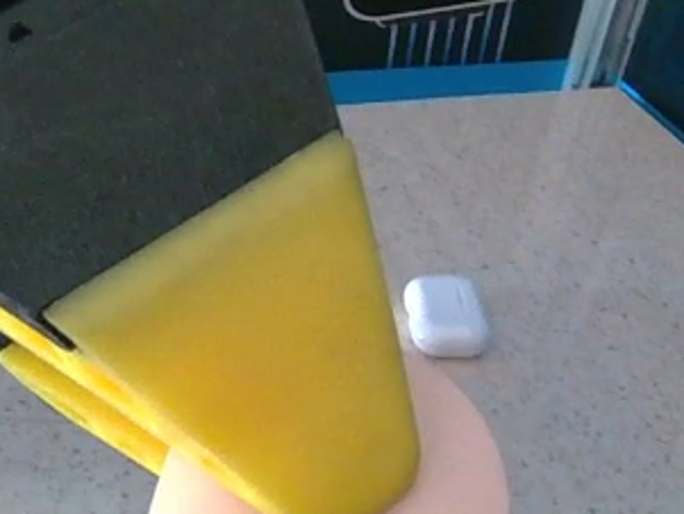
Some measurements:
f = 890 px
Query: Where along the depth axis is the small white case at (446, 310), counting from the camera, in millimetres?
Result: 508 mm
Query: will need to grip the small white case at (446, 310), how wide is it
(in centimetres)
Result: 4.4 cm
